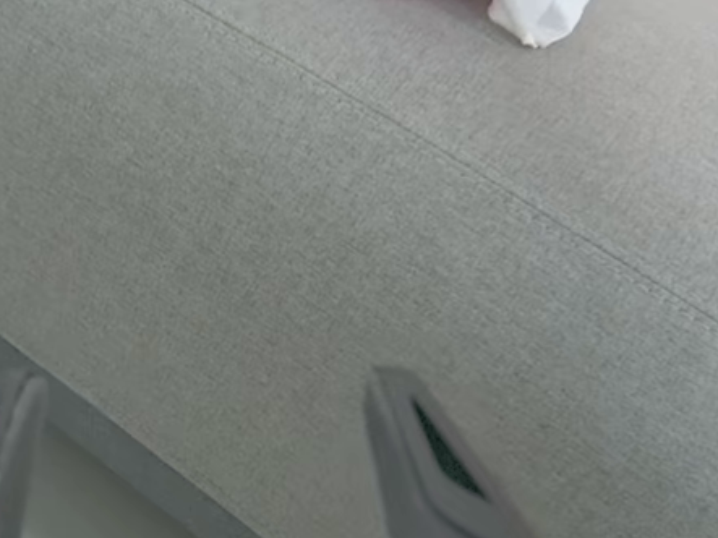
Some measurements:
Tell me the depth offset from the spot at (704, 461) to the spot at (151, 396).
~71 mm
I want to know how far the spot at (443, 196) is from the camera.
~345 mm
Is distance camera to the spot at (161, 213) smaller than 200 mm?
no
